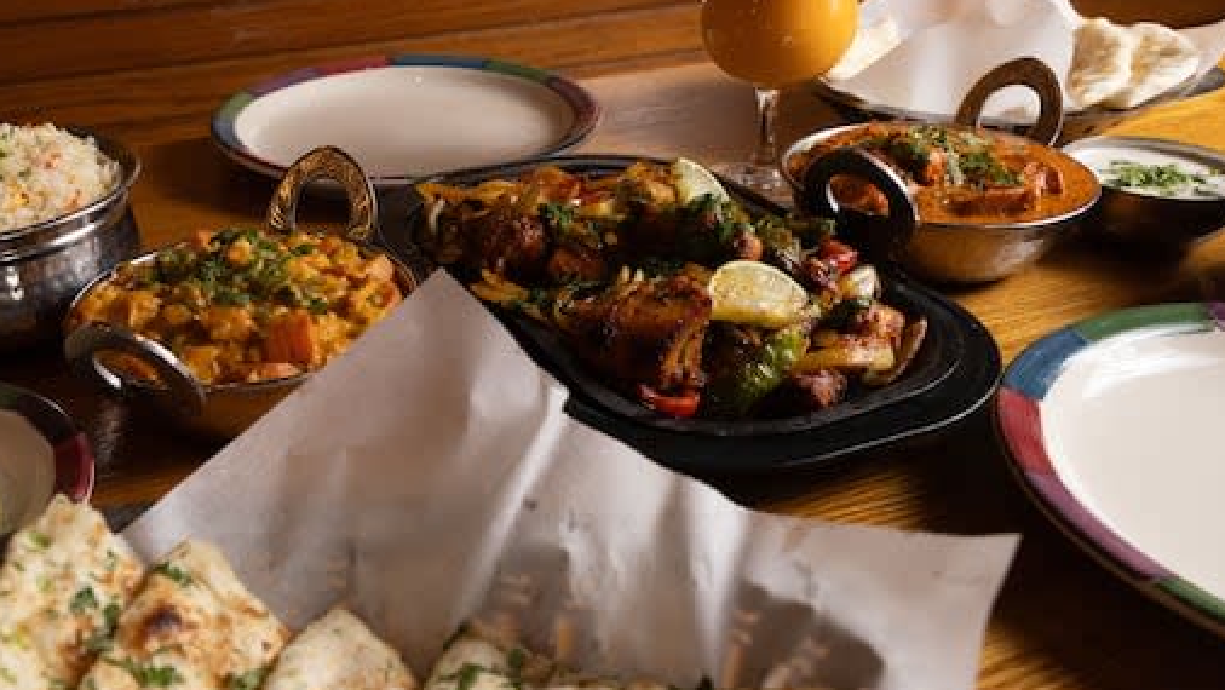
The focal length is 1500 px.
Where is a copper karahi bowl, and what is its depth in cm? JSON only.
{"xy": [168, 369], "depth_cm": 55.4}
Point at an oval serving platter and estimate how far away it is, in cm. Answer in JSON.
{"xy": [751, 441], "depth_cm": 56.3}
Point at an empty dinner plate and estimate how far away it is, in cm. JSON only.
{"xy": [405, 117], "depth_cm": 97.9}
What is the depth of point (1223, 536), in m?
0.528
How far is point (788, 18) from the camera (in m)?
0.827
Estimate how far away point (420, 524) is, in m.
0.486
